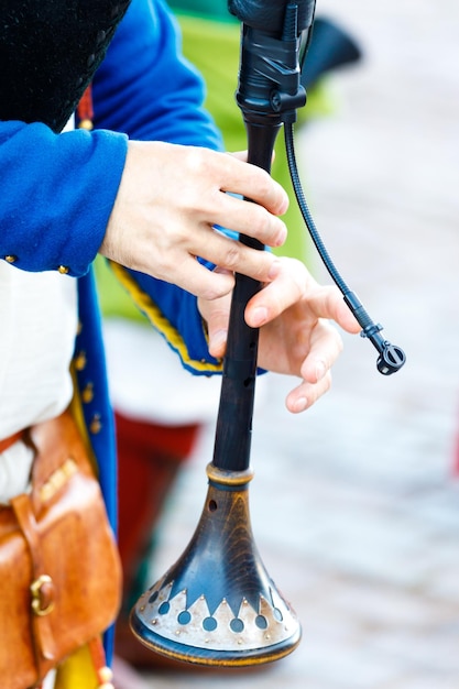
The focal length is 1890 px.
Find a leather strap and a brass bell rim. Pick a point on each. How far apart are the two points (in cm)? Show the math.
Leather strap: pixel (40, 579), depth: about 126.8 cm
Brass bell rim: pixel (211, 655), depth: about 108.0 cm
Gap across the image: about 11.9 cm
Depth gap = 126.8 - 108.0 = 18.8 cm
Straight-line distance = sqrt(gap across the image^2 + depth gap^2) = sqrt(11.9^2 + 18.8^2) = 22.2 cm
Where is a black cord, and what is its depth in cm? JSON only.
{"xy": [354, 305], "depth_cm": 107.6}
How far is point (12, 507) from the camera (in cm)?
126.7
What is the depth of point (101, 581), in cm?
134.9
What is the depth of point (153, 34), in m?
1.329
